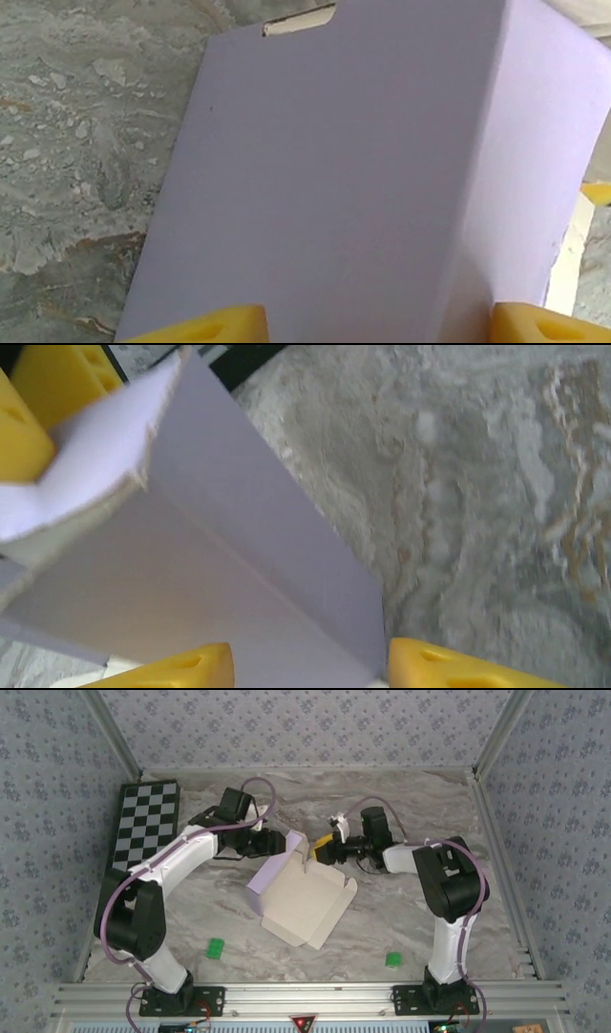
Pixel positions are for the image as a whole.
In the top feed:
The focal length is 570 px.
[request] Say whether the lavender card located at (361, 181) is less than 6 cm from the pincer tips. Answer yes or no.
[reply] yes
